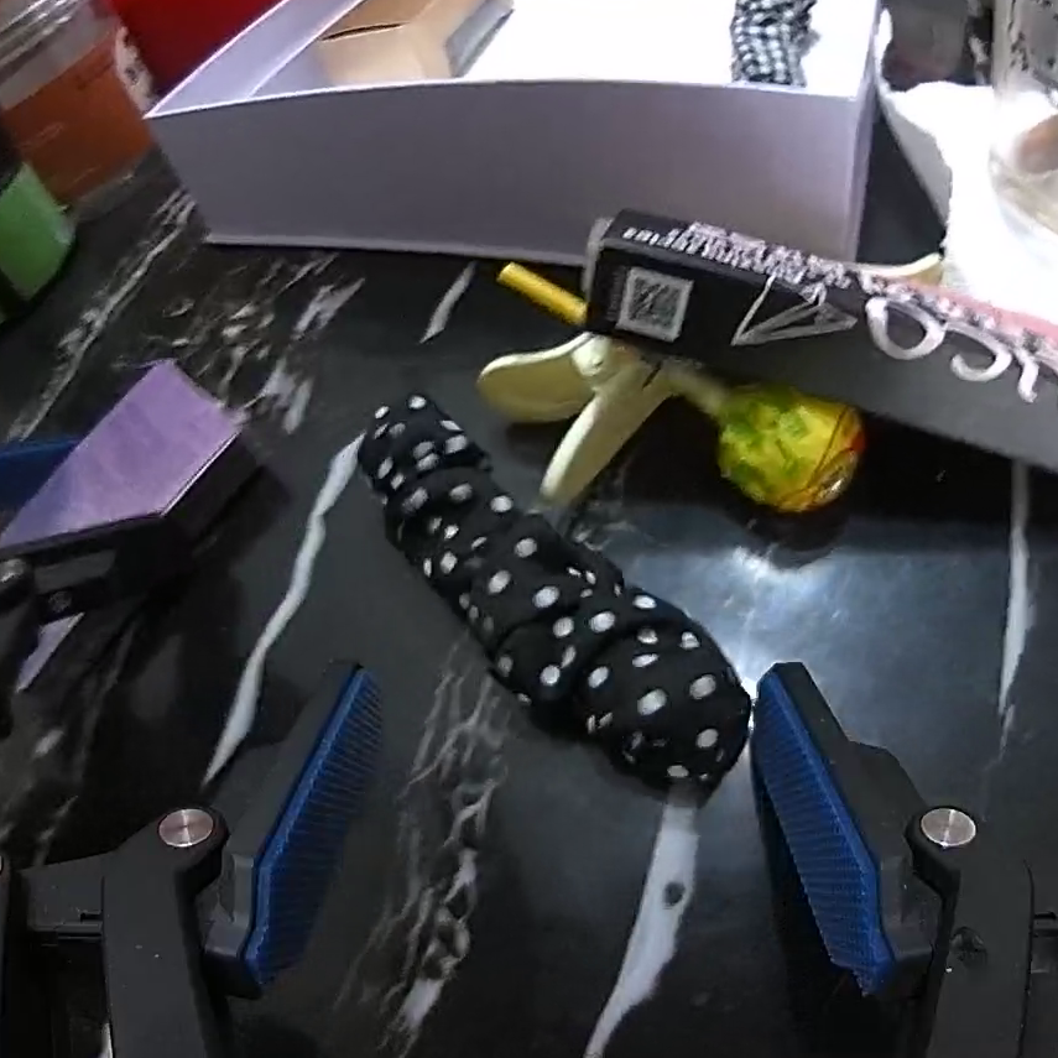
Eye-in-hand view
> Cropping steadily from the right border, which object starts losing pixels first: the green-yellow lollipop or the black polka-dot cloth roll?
the green-yellow lollipop
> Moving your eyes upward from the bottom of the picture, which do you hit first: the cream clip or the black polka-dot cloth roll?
the black polka-dot cloth roll
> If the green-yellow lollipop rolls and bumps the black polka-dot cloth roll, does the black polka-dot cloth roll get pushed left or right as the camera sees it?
left
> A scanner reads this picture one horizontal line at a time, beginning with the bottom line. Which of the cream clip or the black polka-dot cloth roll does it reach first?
the black polka-dot cloth roll
